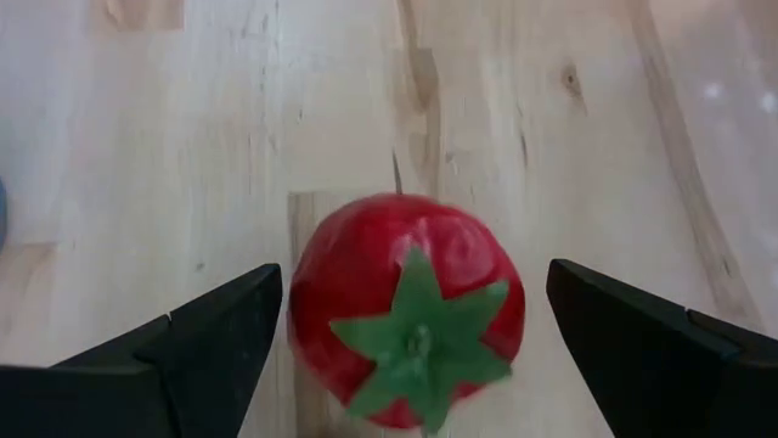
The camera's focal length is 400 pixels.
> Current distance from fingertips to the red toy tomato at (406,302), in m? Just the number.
0.021
